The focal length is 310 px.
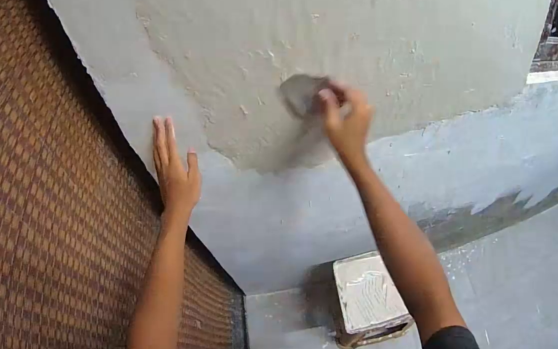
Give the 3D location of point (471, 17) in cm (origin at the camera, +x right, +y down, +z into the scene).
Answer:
(35.3, -26.7, 42.0)

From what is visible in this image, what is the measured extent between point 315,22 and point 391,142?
363 mm

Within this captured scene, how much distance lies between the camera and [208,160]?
25.25 inches

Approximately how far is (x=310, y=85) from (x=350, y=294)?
827mm

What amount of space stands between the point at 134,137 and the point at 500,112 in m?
0.873

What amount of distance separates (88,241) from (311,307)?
1.164 meters

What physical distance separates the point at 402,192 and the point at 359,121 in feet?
1.583

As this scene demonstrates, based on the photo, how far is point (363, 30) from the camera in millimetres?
433

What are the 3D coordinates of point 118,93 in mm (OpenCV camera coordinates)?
(-279, -135, 468)

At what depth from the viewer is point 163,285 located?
40.7cm

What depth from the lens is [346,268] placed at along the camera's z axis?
42.50 inches

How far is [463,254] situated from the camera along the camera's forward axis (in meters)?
1.534

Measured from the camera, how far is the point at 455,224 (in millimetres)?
1217

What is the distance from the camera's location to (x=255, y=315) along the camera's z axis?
145.2 cm

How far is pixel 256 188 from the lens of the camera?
755mm

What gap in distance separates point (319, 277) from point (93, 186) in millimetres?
1042

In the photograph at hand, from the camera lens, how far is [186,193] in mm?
508

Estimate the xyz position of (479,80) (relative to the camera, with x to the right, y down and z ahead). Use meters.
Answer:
(0.445, -0.191, 0.547)
